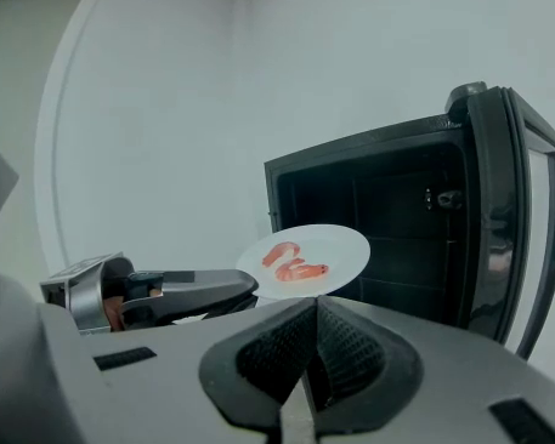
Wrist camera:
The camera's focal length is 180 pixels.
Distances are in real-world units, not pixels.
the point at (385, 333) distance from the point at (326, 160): 0.260 meters.
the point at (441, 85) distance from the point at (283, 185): 0.526 meters.
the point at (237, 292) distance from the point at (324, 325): 0.087 meters.
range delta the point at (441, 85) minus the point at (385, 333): 0.234 meters.
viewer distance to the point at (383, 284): 0.534 meters.
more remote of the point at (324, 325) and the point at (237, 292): The point at (237, 292).
